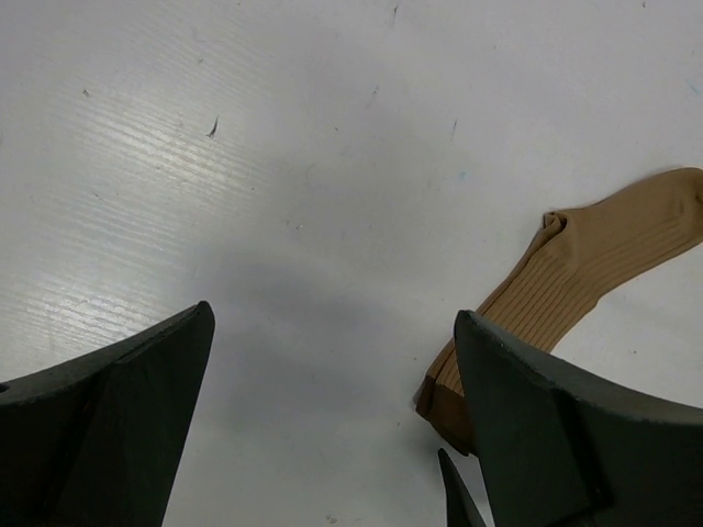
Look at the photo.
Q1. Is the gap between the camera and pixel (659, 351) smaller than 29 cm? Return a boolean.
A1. False

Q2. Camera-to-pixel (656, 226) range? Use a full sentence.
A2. Pixel (656, 226) is at a depth of 36.9 cm.

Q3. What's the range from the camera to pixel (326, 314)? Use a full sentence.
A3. Along the camera's viewing axis, pixel (326, 314) is 29.5 cm out.

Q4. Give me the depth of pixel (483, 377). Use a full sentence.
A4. The estimated depth of pixel (483, 377) from the camera is 11.7 cm.

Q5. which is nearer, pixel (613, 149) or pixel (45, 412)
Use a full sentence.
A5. Weighing pixel (613, 149) against pixel (45, 412) for camera distance, the nearer is pixel (45, 412).

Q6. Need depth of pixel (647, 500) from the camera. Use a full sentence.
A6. Pixel (647, 500) is at a depth of 5.7 cm.

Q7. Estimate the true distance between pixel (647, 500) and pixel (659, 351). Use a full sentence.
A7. The 3D distance between pixel (647, 500) and pixel (659, 351) comes to 42.7 cm.

